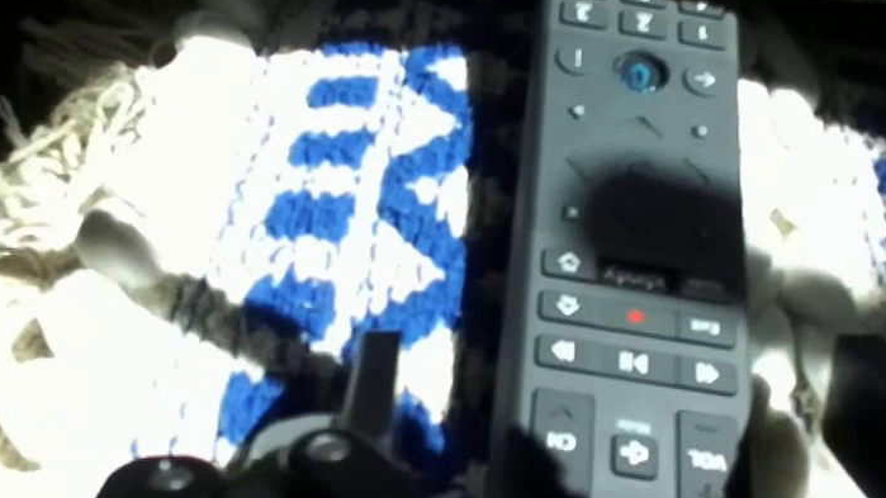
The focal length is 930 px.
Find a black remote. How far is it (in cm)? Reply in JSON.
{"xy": [626, 380], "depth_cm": 15.8}
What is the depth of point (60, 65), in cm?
23.4
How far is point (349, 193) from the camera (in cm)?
20.3
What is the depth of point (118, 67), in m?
0.225
